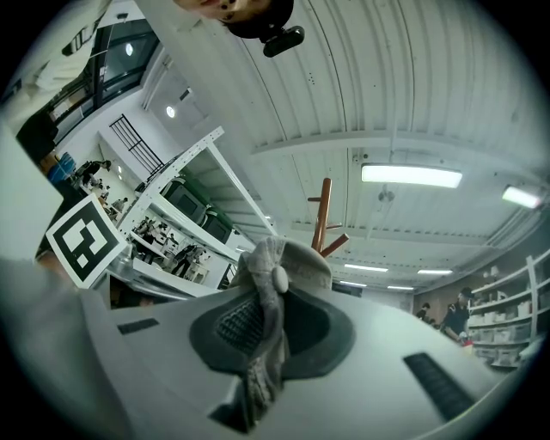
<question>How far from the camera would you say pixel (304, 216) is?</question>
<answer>227.9 cm, roughly.</answer>
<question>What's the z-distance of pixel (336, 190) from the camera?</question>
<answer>I'd estimate 167.6 cm.</answer>
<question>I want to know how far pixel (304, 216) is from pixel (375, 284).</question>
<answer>Roughly 331.7 cm.</answer>
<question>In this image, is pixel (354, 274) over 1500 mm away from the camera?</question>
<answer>yes</answer>
